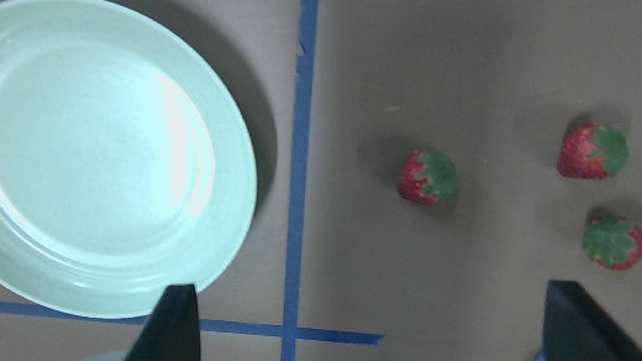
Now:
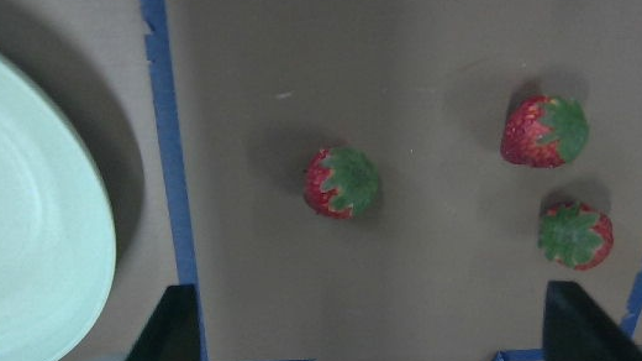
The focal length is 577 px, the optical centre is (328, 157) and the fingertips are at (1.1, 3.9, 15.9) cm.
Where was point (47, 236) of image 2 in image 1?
[197, 201]
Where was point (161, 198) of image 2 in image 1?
[286, 179]
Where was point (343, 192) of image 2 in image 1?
[432, 181]
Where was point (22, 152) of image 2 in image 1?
[194, 133]
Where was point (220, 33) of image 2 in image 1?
[352, 59]
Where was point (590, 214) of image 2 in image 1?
[627, 223]
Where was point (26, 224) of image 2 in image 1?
[183, 189]
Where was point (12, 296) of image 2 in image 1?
[158, 247]
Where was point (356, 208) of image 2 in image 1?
[441, 195]
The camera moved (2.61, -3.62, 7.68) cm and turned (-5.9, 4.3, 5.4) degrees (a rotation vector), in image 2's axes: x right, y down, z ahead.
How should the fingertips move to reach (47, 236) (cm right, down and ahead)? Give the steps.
Same point in image 1: (197, 201)
Lens distortion: small
With the camera's turn undone = (197, 201) rotated by (5.9, -4.3, -5.4) degrees = (153, 156)
Parallax in x = 153 - 47 = 106 px
Pixels from centre = 153 - 328 = -175 px
Depth = (focal length · move right - pixels from centre · move ahead) / parallax = (577 · 2.61 - (-175) · 7.68) / 106 = (1505.97 - (-1344)) / 106 = 2849.97 / 106 = 26.9 cm
Right of the camera = (x - centre x) · depth / focal length = (47 - 328) · 26.9 / 577 = -13.1 cm
Down from the camera = (y - centre y) · depth / focal length = (236 - 157) · 26.9 / 577 = 3.7 cm
Offset = (right, down, depth) - fingertips = (-13.1, 3.7, 26.9) - (1.1, 3.9, 15.9) = (-14.2, -0.2, 11.0) cm
Between the fingers? no
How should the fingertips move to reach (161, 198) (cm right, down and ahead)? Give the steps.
Same point in image 1: (286, 179)
Lens distortion: small
With the camera's turn undone = (286, 179) rotated by (5.9, -4.3, -5.4) degrees = (242, 125)
Parallax in x = 242 - 161 = 81 px
Pixels from centre = 242 - 328 = -86 px
Depth = (focal length · move right - pixels from centre · move ahead) / parallax = (577 · 2.61 - (-86) · 7.68) / 81 = (1505.97 - (-660.48)) / 81 = 2166.45 / 81 = 26.7 cm
Right of the camera = (x - centre x) · depth / focal length = (161 - 328) · 26.7 / 577 = -7.7 cm
Down from the camera = (y - centre y) · depth / focal length = (198 - 157) · 26.7 / 577 = 1.9 cm
Offset = (right, down, depth) - fingertips = (-7.7, 1.9, 26.7) - (1.1, 3.9, 15.9) = (-8.8, -2.0, 10.8) cm
Between the fingers? no
